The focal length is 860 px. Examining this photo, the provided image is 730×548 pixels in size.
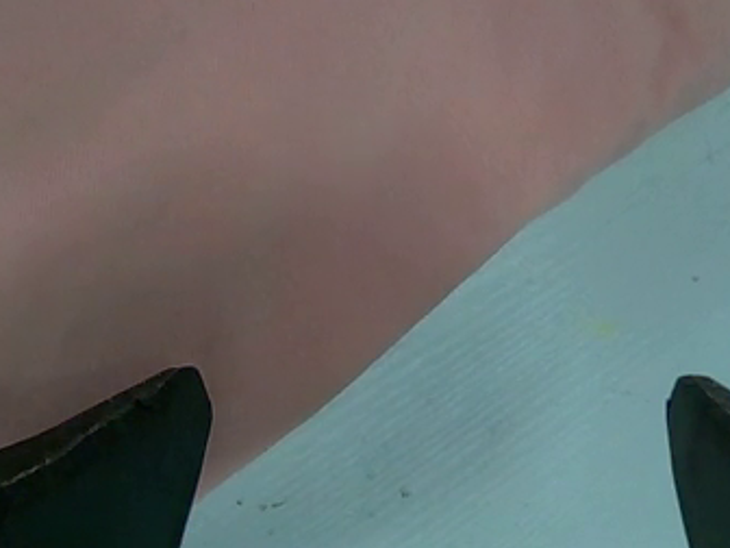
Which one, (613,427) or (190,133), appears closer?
(190,133)

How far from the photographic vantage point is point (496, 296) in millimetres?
198

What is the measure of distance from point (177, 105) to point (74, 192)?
23mm

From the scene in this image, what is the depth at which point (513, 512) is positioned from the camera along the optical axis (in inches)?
8.95

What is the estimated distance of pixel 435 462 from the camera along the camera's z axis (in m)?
0.21

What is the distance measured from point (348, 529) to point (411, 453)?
0.02 meters

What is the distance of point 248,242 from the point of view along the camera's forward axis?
6.52 inches

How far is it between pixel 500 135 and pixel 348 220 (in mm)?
37

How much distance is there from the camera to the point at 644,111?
7.59 inches

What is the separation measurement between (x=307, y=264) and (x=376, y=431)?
0.05 m

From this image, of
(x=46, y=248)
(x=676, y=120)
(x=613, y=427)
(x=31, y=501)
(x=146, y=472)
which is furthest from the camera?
(x=613, y=427)

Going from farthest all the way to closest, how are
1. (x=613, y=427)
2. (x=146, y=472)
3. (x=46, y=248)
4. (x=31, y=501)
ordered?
(x=613, y=427) → (x=46, y=248) → (x=146, y=472) → (x=31, y=501)

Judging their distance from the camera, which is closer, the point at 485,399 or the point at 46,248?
the point at 46,248

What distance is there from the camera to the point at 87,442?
11.2 cm

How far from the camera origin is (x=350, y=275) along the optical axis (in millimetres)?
177

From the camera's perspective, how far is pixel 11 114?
0.470ft

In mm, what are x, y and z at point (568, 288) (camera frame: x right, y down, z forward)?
(50, 3, 206)

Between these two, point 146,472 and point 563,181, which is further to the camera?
point 563,181

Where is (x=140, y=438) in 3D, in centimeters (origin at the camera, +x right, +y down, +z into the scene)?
(-3.2, 2.4, 12.7)

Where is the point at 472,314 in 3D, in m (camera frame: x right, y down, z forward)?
(0.025, 0.009, 0.197)

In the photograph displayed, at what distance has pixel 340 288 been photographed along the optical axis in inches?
6.96

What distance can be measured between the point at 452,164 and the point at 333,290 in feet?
0.12

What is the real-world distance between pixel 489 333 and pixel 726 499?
0.09 meters
